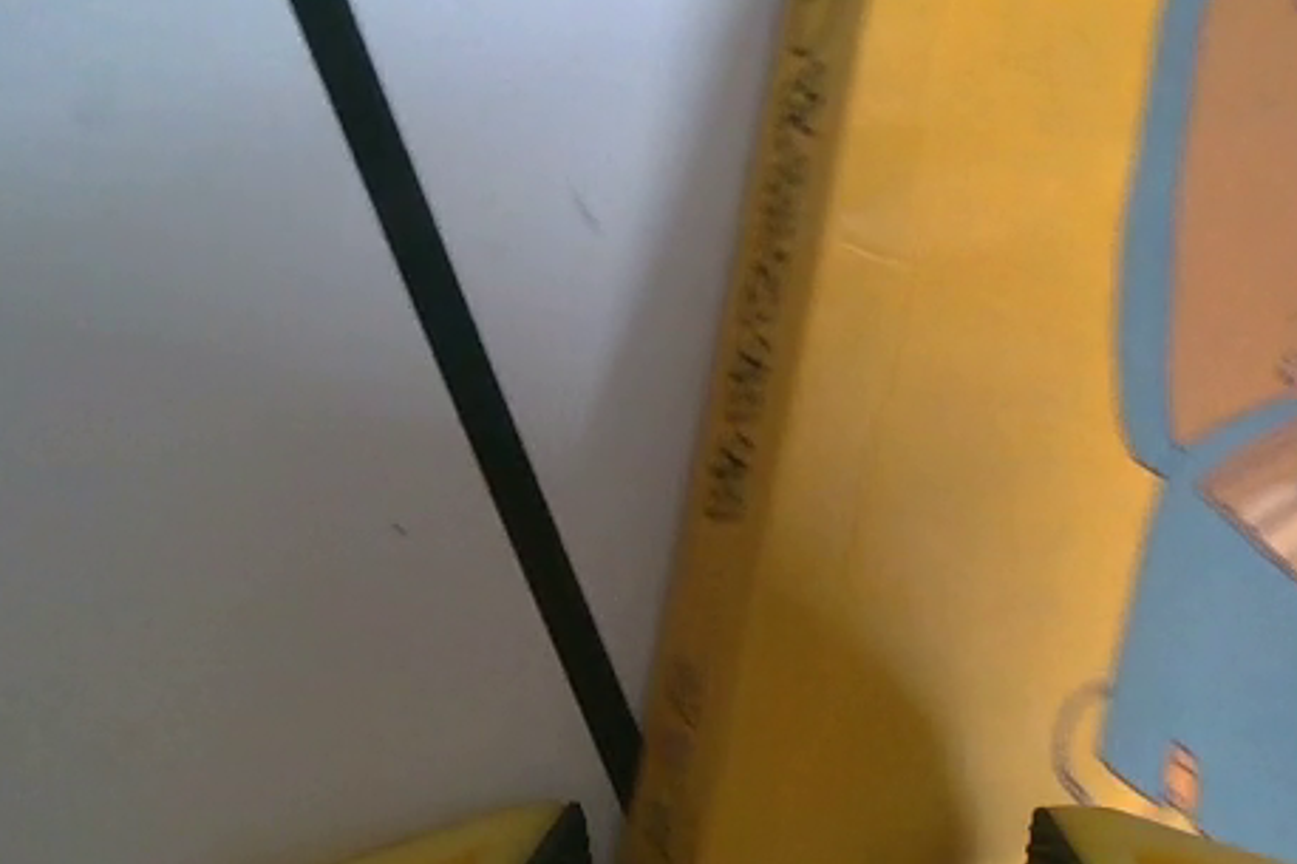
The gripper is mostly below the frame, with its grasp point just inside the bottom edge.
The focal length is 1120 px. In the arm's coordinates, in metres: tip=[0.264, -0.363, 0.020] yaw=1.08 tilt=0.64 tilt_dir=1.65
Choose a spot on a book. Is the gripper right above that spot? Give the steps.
Book: pixel (1221, 239)
Spot straight below the gripper: (807, 859)
Error right in the picture ≈ 0.044 m
Error up in the picture ≈ 0.052 m
Picture right, in the arm's axes = (cos(yaw), sin(yaw)) = (cos(1.08), sin(1.08)) = (0.471, 0.882)
Picture up, in the arm's axes = (-sin(yaw), cos(yaw)) = (-0.882, 0.471)
Move = error right × picture right + error up × picture up = 0.044 × (0.471, 0.882) + 0.052 × (-0.882, 0.471) = (-0.025, 0.063) m
New position = tip + move = (0.264, -0.363) + (-0.025, 0.063) = (0.239, -0.300) m
Length of the move = √((-0.025)² + 0.063²) = 0.068 m
Lined up (within 0.02 m)? 0.068 ≥ 0.02, so no
